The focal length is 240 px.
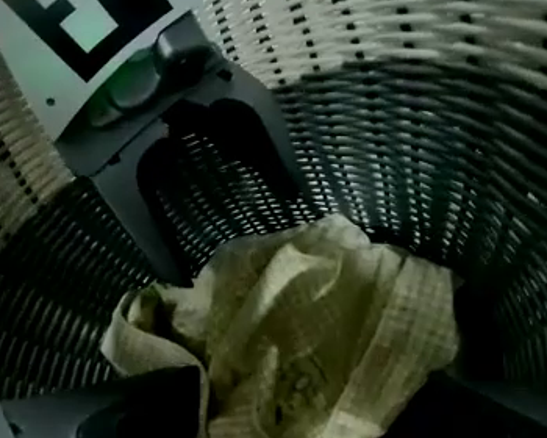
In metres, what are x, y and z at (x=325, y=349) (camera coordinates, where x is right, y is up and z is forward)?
(0.031, -0.080, 0.128)

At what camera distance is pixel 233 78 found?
0.151m

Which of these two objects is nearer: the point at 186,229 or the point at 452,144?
the point at 452,144

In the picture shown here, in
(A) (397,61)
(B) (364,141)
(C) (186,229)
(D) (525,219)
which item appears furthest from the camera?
(C) (186,229)

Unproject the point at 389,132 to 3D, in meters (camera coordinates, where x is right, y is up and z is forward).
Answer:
(0.078, 0.063, 0.150)

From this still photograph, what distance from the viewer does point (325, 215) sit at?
0.258 metres

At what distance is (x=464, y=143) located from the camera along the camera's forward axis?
0.352 feet

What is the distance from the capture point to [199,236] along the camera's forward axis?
0.278m

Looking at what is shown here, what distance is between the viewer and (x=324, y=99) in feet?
0.566

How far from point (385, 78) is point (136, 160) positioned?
148 mm

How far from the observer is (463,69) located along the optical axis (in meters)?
0.079

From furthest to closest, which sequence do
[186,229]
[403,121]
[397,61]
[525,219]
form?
[186,229] > [403,121] > [397,61] > [525,219]

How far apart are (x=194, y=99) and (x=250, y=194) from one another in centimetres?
14.9

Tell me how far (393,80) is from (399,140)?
42mm

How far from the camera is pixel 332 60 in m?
0.146

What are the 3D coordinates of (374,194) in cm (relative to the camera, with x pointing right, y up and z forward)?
(8.8, 2.3, 19.6)

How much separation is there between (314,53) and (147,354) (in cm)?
24.5

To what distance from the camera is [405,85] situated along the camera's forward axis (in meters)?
0.116

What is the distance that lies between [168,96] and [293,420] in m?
0.212

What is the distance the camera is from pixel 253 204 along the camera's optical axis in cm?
28.7

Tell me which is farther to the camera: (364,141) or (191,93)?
(364,141)

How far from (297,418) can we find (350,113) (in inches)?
8.49

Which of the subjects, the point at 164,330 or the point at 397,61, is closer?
the point at 397,61
